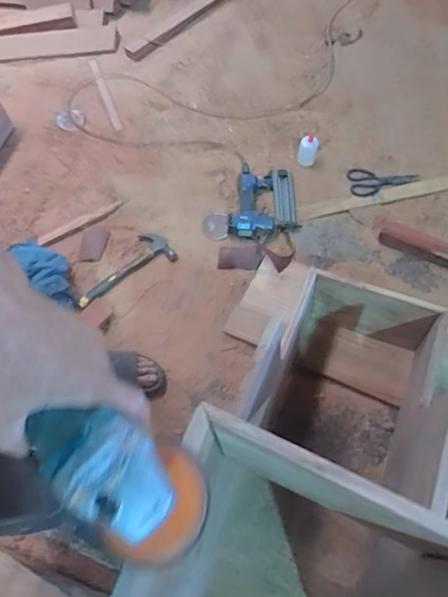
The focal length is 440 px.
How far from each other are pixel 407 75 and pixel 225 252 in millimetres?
957

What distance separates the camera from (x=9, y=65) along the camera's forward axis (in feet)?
5.711

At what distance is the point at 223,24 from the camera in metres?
1.795

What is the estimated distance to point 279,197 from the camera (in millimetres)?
1357

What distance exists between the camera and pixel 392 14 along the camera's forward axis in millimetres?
1820

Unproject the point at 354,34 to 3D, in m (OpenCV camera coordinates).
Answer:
(0.508, -1.024, 1.721)

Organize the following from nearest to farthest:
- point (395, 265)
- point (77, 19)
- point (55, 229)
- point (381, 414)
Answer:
point (381, 414) < point (395, 265) < point (55, 229) < point (77, 19)

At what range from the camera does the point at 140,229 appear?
135.7 cm

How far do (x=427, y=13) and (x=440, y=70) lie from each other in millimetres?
422

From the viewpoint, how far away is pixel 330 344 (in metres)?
1.115

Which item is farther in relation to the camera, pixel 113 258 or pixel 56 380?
pixel 113 258

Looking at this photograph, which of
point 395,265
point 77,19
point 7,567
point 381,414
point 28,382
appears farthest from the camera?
point 77,19

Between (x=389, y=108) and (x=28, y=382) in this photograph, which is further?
(x=389, y=108)

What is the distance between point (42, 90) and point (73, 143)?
320 millimetres

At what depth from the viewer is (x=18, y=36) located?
1.826 metres

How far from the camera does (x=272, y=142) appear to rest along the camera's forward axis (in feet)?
4.817

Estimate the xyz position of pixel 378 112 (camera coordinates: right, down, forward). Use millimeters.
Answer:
(523, -629, 1503)

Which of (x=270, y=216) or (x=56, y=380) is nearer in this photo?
(x=56, y=380)

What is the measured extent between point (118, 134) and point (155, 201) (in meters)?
0.358

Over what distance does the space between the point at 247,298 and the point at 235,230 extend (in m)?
0.218

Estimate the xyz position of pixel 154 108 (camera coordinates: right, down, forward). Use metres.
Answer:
(-0.253, -0.691, 1.618)

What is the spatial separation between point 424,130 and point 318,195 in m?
0.443

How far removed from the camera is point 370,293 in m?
0.955
